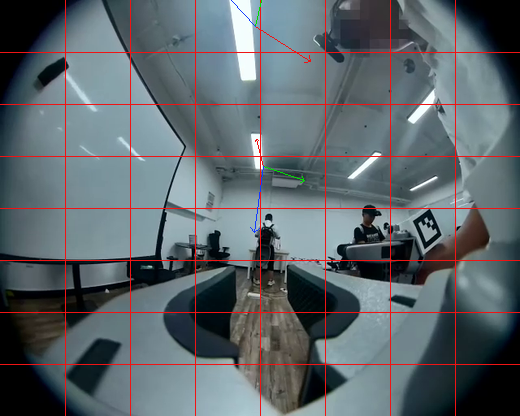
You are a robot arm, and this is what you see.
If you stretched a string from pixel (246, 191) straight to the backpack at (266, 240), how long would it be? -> About 8.0 feet.
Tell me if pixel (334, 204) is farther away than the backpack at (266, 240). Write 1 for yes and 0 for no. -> 1
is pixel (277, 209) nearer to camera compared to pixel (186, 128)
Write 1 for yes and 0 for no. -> 0
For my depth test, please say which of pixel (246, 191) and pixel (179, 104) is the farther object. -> Pixel (246, 191).
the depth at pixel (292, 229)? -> About 13.5 feet.
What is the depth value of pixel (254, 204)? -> About 14.4 feet.
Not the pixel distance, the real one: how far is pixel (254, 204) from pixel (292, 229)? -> About 5.2 feet.
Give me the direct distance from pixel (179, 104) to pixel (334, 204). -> About 17.6 feet.
